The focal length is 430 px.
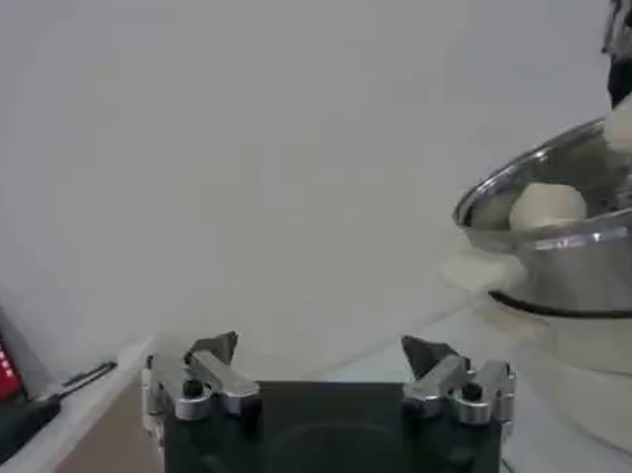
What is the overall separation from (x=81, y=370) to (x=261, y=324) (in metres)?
0.338

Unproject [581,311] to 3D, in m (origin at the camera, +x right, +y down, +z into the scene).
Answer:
(0.188, 0.053, 0.306)

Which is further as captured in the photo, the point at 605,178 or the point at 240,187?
the point at 240,187

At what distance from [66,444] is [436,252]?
0.563m

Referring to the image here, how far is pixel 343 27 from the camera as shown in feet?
2.063

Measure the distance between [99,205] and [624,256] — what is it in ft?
2.283

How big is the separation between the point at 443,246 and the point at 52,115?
2.182ft

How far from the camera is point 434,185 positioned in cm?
67.4

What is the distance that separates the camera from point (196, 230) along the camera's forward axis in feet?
2.277

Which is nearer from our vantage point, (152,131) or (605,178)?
(605,178)

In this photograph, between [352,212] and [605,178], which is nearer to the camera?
[605,178]

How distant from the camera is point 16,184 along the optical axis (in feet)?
2.264

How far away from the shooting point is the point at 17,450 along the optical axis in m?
0.485

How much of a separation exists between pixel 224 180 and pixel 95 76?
25.9 centimetres

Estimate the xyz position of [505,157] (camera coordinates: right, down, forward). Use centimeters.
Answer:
(29.1, -12.2, 66.5)

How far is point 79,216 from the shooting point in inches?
27.38

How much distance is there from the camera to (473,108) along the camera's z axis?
651 millimetres

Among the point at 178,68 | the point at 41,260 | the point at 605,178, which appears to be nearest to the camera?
the point at 605,178

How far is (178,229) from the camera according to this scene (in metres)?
0.694

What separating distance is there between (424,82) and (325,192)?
0.221 meters

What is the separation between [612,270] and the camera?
278 millimetres

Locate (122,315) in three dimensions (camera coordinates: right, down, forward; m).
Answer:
(-0.333, 0.137, 0.722)

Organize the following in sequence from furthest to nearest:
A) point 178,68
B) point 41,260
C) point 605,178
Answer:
point 41,260 > point 178,68 > point 605,178
